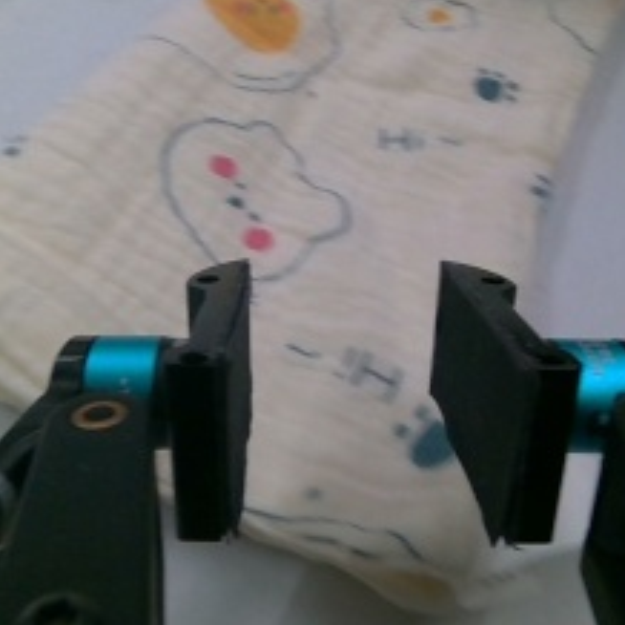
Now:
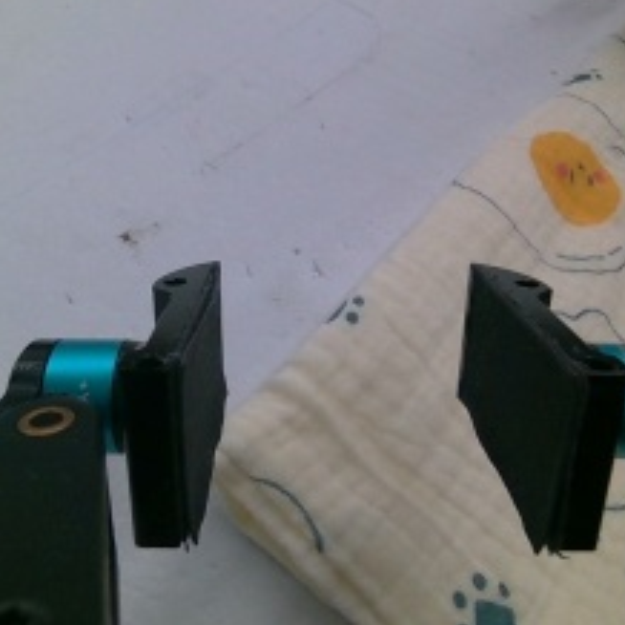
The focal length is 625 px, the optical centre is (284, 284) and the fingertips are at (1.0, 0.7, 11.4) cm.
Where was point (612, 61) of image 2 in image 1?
out of view
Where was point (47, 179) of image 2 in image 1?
out of view
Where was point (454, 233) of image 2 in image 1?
[141, 74]
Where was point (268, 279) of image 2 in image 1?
out of view
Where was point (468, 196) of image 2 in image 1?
[157, 44]
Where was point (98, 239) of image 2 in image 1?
out of view
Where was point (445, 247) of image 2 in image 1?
[133, 86]
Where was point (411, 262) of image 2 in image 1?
[95, 102]
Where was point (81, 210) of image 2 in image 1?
out of view
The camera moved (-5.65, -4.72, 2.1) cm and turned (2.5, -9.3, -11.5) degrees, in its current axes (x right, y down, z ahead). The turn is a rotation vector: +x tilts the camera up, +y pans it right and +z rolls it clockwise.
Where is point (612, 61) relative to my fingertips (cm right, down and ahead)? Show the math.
In image 1: out of view, so can't triangulate
Depth ≈ 26.8 cm
Right of the camera = (x - centre x) × depth / focal length = (612 - 284) × 26.8 / 625 = 14.1 cm
Down from the camera = (y - centre y) × depth / focal length = (61 - 284) × 26.8 / 625 = -9.6 cm
From the fingertips = (right, down, depth) - fingertips = (14.1, -9.6, 26.8) - (1.0, 0.7, 11.4) = (13.1, -10.3, 15.4) cm
Between the fingers? no
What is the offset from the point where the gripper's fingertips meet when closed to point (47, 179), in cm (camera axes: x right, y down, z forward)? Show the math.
In image 1: out of view, so can't triangulate
Depth ≈ 20.7 cm
Right of the camera = (x - centre x) × depth / focal length = (47 - 284) × 20.7 / 625 = -7.8 cm
Down from the camera = (y - centre y) × depth / focal length = (179 - 284) × 20.7 / 625 = -3.5 cm
From the fingertips = (right, down, depth) - fingertips = (-7.8, -3.5, 20.7) - (1.0, 0.7, 11.4) = (-8.8, -4.2, 9.3) cm
Between the fingers? no
